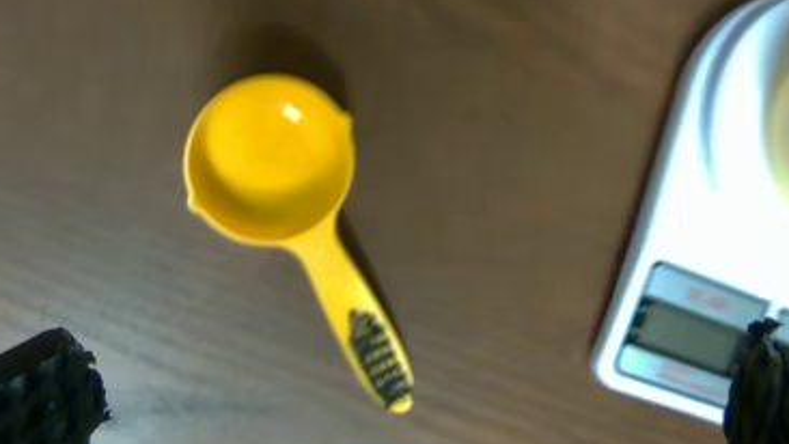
Counting everything to the gripper's left as seen by the camera, is the yellow scoop near (268, 147) one of the things counted?
yes

Which way should the gripper drift, left or right, to bump into the yellow scoop near (268, 147)?
left

